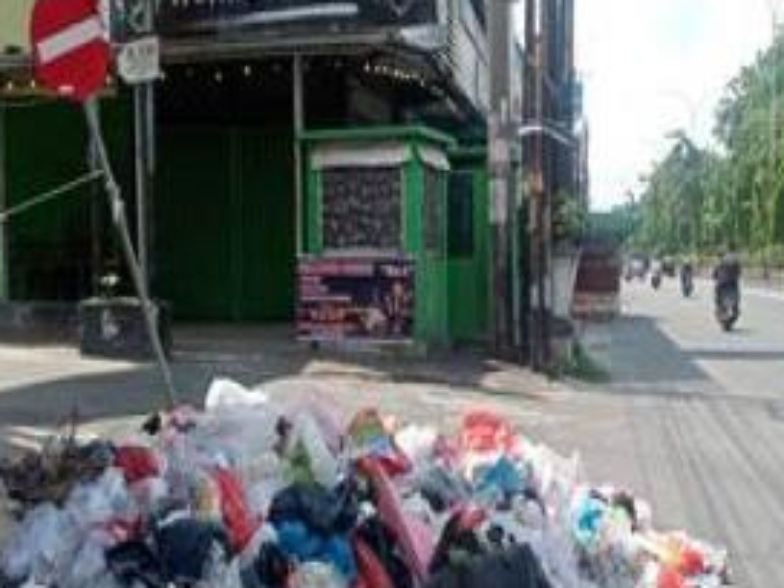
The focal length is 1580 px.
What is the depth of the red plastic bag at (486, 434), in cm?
789.5
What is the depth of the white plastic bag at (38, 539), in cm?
537.9
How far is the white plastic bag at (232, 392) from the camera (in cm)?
744.5
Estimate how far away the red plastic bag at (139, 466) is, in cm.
616.0
